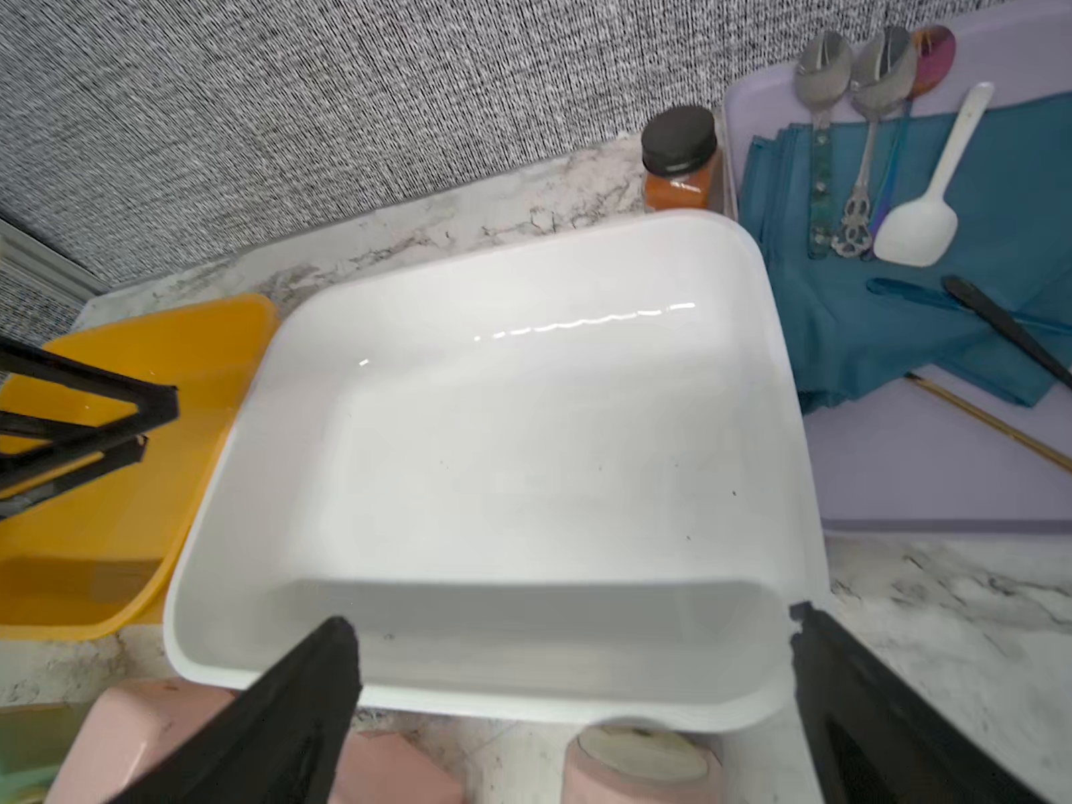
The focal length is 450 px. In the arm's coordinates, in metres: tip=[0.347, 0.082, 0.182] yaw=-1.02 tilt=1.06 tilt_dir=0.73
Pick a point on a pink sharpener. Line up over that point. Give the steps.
Pink sharpener: at (642, 766)
Spot straight below the gripper: (672, 677)
Offset right in the picture ≈ -0.005 m
Offset up in the picture ≈ -0.027 m
Picture right, in the arm's axes = (cos(yaw), sin(yaw)) = (cos(-1.02), sin(-1.02)) = (0.523, -0.852)
Picture up, in the arm's axes = (-sin(yaw), cos(yaw)) = (0.852, 0.523)
Move = offset right × picture right + offset up × picture up = -0.005 × (0.523, -0.852) + (-0.027) × (0.852, 0.523) = (-0.026, -0.010) m
Target = tip + move = (0.347, 0.082) + (-0.026, -0.010) = (0.321, 0.072) m
Distance to move = √((-0.026)² + (-0.010)²) = 0.028 m
Lined up to begin with (within 0.02 m)? 0.028 ≥ 0.02, so no
